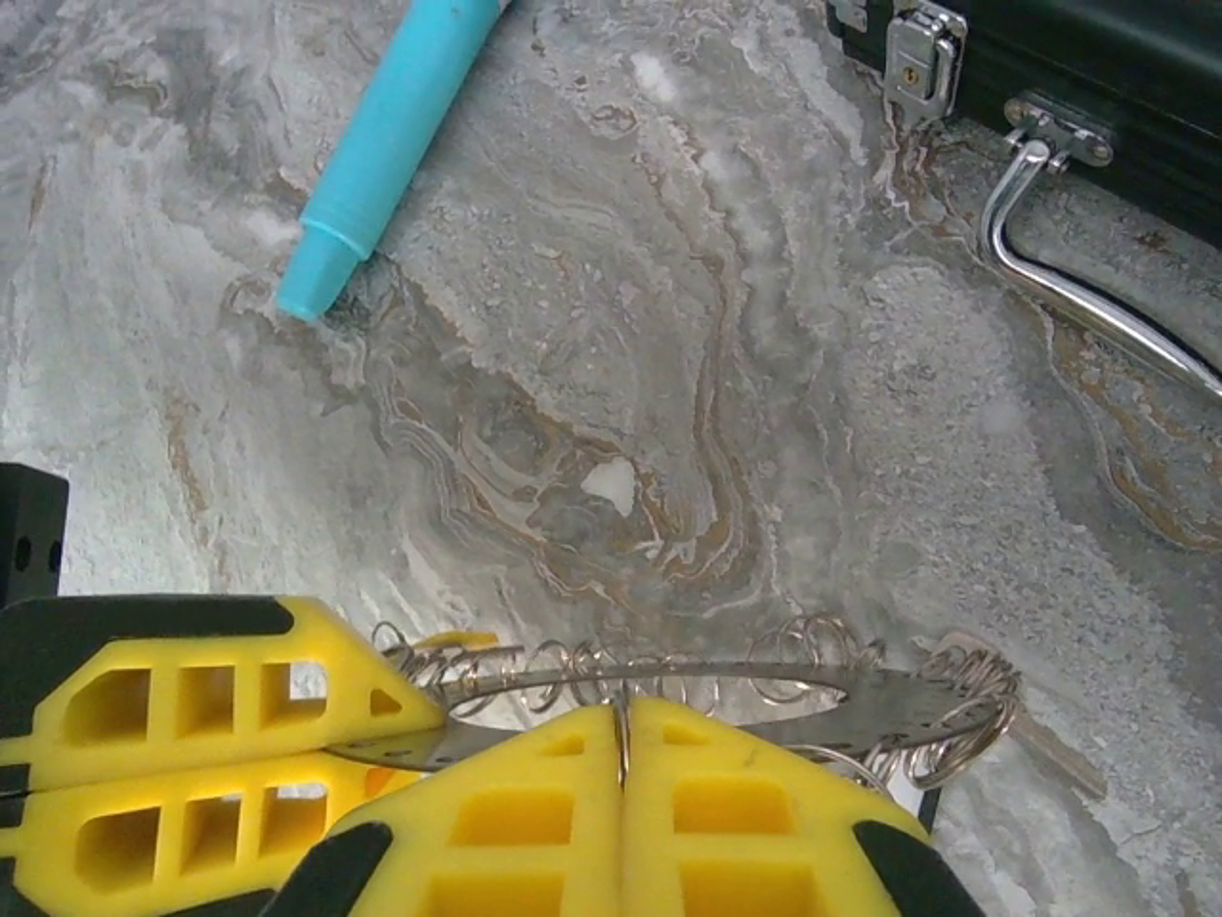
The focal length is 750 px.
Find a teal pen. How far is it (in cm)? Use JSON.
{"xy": [443, 33], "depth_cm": 32.0}
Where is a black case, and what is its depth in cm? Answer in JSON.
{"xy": [1135, 65], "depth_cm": 19.3}
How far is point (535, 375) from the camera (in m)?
0.287
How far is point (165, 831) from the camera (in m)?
0.108
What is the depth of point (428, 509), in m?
0.284
